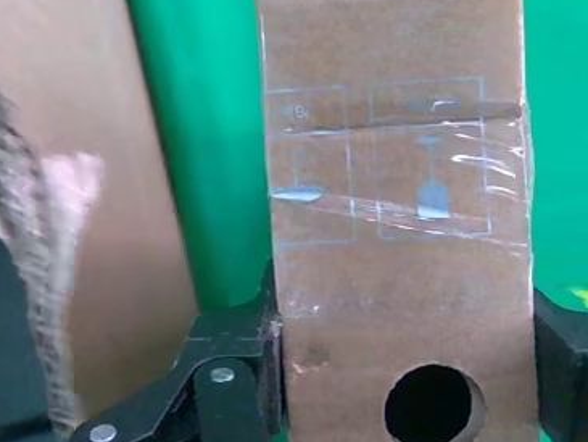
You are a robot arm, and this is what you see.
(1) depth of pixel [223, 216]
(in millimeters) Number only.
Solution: 373
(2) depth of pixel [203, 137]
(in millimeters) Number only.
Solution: 369
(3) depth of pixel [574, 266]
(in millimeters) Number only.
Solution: 372
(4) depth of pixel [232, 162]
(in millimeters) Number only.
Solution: 370
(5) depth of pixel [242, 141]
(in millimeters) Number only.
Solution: 369
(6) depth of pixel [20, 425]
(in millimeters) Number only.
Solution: 424
